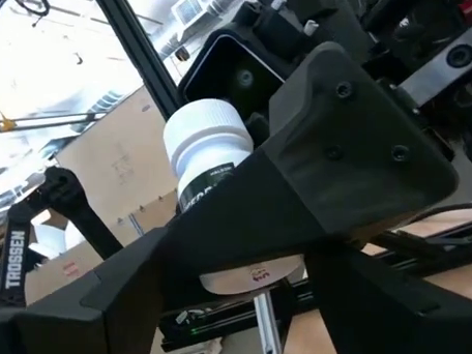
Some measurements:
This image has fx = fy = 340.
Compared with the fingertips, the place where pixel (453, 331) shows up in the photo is lower.
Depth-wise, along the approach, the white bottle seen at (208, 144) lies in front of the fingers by 3 centimeters.
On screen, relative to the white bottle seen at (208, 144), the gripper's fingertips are lower.
